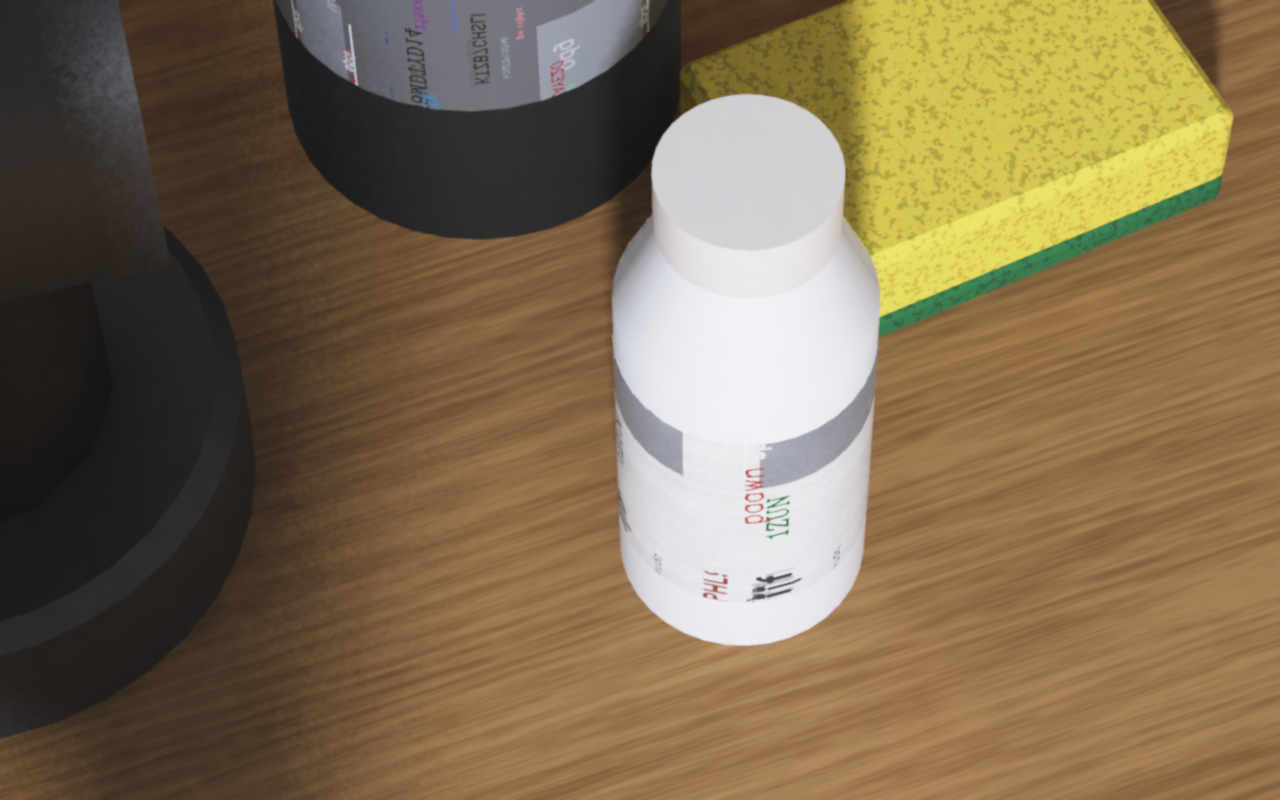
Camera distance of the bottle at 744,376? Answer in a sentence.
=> The bottle at 744,376 sits about 0.631 meters away.
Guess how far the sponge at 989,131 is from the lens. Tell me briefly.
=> Approximately 0.727 meters.
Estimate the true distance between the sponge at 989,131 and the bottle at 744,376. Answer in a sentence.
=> My estimate is 0.116 meters.
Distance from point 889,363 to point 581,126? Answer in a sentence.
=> My estimate is 0.071 meters.
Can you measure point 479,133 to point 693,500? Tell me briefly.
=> Somewhere around 0.095 meters.
